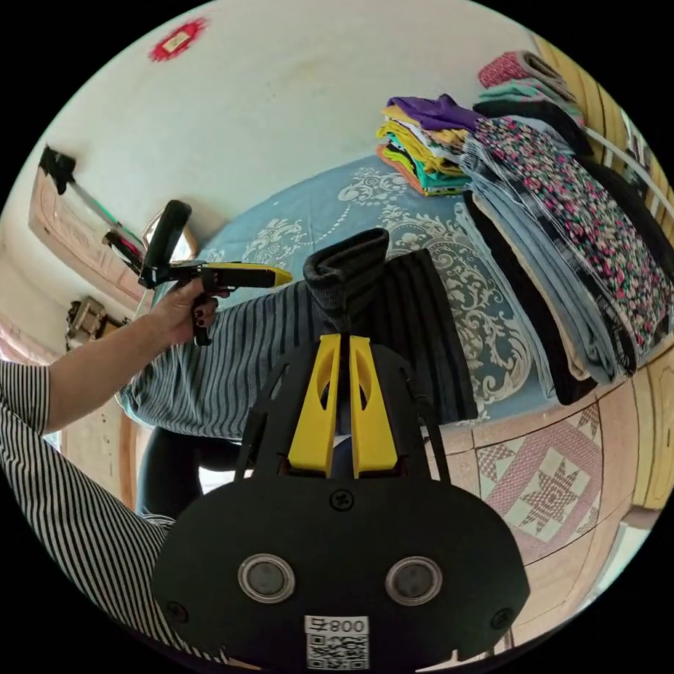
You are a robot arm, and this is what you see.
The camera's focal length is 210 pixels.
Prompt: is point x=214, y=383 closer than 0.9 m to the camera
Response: Yep

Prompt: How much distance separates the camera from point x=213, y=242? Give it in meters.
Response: Its depth is about 0.933 m.

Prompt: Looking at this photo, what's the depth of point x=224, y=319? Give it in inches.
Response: 19.9 in.

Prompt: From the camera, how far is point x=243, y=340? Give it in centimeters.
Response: About 45.5 cm.

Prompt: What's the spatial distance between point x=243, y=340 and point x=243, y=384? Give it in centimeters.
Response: That's roughly 11.0 cm.

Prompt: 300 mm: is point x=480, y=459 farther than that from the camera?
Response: Yep

